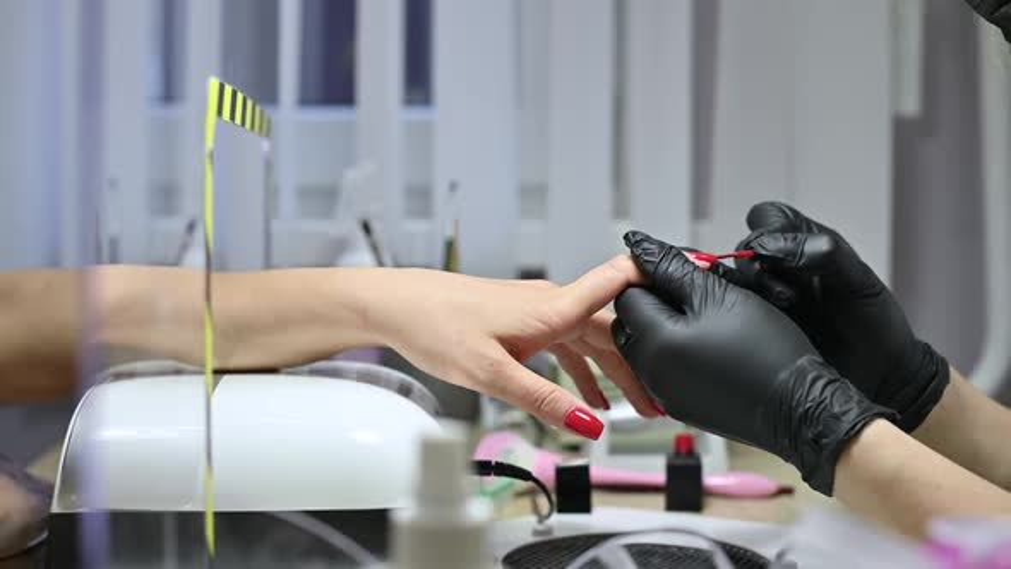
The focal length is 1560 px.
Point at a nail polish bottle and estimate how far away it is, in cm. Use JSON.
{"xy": [684, 475], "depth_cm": 109.3}
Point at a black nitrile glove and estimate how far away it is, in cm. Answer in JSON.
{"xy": [735, 364], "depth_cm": 85.3}
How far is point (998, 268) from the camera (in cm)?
139.2
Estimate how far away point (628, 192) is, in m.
1.406
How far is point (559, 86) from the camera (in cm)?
137.7
